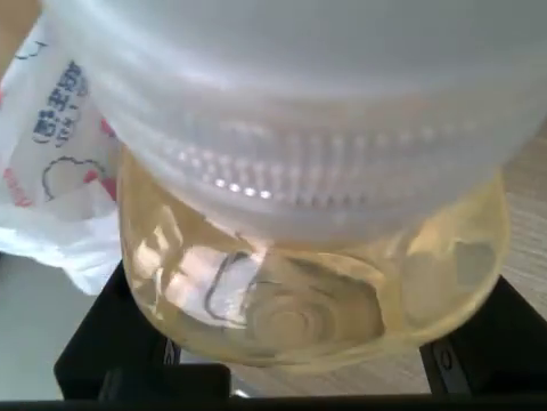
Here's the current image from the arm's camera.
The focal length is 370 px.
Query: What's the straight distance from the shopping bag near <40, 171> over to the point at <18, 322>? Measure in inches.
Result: 44.1 inches
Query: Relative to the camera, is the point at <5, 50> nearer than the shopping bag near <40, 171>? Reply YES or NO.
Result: NO
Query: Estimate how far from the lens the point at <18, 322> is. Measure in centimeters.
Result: 124.4 centimeters
